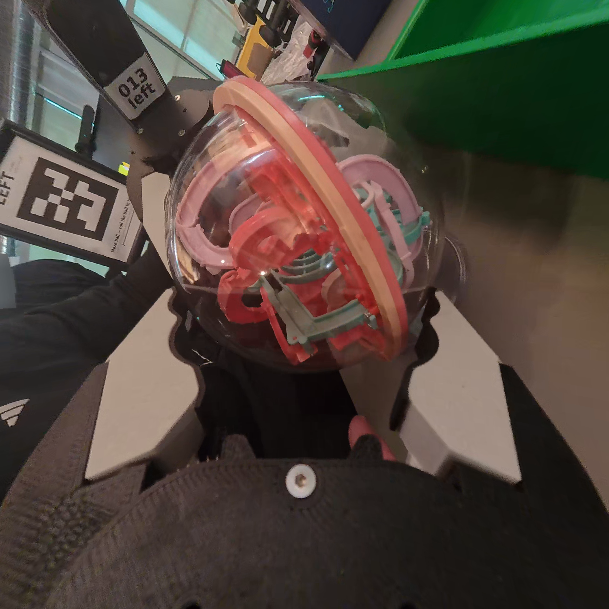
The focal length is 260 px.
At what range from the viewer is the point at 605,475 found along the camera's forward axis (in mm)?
102

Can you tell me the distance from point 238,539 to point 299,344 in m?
0.067

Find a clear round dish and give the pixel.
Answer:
(458, 263)

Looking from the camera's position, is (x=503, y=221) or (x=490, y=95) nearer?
(x=490, y=95)

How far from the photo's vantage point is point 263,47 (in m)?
1.297

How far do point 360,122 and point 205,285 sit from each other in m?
0.091

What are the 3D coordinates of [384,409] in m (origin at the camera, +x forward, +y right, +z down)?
(0.190, 0.060, 0.078)

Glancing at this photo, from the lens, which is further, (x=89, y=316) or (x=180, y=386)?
(x=89, y=316)

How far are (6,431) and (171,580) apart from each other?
1.054ft

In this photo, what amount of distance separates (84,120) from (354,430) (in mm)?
4164

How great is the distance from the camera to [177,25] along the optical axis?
3.631 meters

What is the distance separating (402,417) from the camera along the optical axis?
2.93 inches

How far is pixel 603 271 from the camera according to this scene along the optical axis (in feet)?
0.392

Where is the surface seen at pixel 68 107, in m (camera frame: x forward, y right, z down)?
(3.620, -3.350, -2.793)

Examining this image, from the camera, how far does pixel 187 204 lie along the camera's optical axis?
104 millimetres

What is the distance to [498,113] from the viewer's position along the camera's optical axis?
0.405ft

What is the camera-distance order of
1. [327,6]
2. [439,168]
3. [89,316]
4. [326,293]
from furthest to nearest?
1. [327,6]
2. [89,316]
3. [439,168]
4. [326,293]

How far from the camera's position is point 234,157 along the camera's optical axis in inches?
3.74
